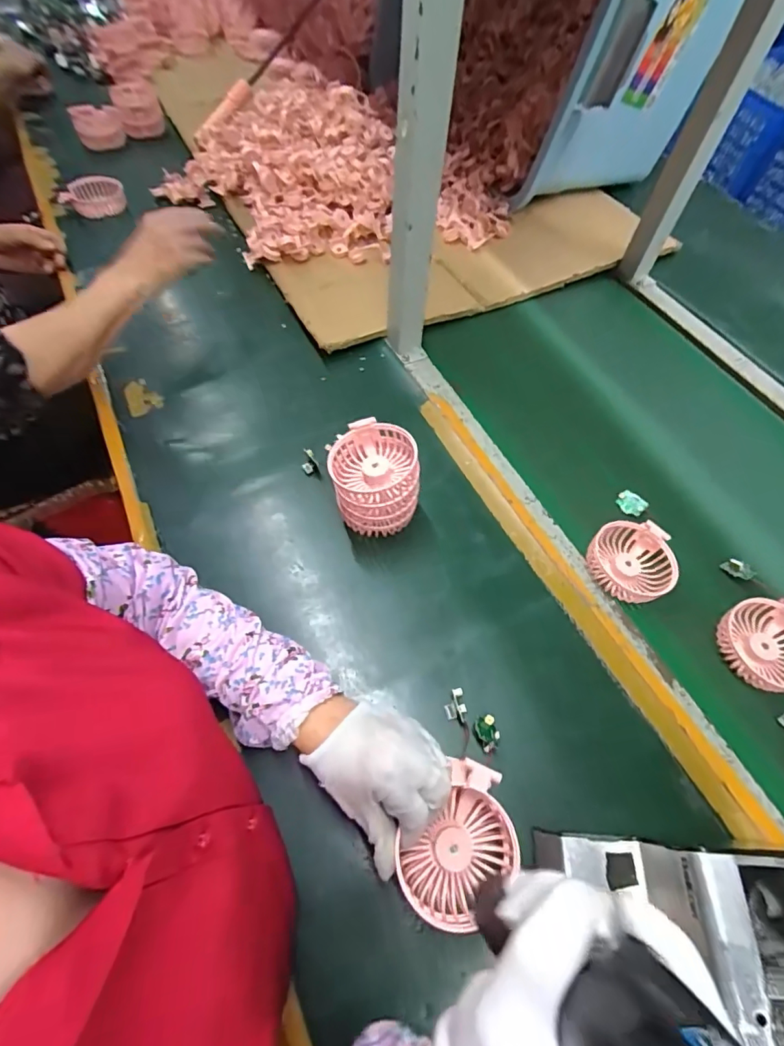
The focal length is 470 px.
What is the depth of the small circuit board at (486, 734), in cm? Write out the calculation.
Edges: (480, 716), (493, 753)
True size: about 3.6 cm
Size in pixels = sqrt((493 - 480)^2 + (753 - 716)^2) = 39 px
Distance from the camera = focal length * true size / size in pixels = 470 * 3.6 / 39 = 43.4 cm
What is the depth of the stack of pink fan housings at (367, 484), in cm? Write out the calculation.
Edges: (373, 417), (373, 536)
True size: about 13.2 cm
Size in pixels = 536 - 417 = 119 px
Distance from the camera = focal length * true size / size in pixels = 470 * 13.2 / 119 = 52.1 cm
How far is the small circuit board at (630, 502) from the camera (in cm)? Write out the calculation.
Edges: (618, 493), (643, 513)
True size: about 3.8 cm
Size in pixels = sqrt((643 - 618)^2 + (513 - 493)^2) = 32 px
Distance from the camera = focal length * true size / size in pixels = 470 * 3.8 / 32 = 55.8 cm
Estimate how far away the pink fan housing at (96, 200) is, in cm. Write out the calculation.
Edges: (57, 198), (126, 198)
True size: about 11.2 cm
Size in pixels = 126 - 57 = 69 px
Distance from the camera = focal length * true size / size in pixels = 470 * 11.2 / 69 = 76.3 cm
